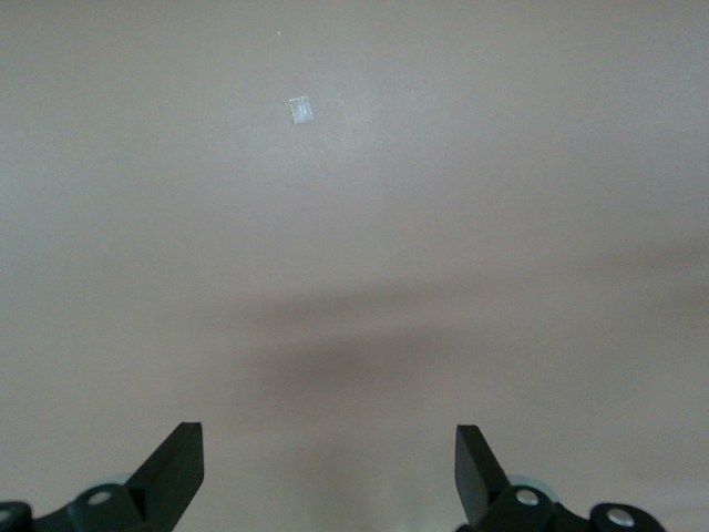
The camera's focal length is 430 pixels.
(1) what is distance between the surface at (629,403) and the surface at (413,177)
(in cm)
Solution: Approx. 45.5 cm.
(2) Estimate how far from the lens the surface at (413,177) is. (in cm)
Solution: Approx. 54.9 cm.
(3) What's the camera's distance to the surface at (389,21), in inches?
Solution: Approx. 20.1 in.
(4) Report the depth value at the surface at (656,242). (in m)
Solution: Approx. 0.572 m.
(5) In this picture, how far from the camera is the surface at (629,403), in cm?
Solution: Approx. 61.9 cm.
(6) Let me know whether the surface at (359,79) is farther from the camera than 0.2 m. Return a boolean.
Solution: True
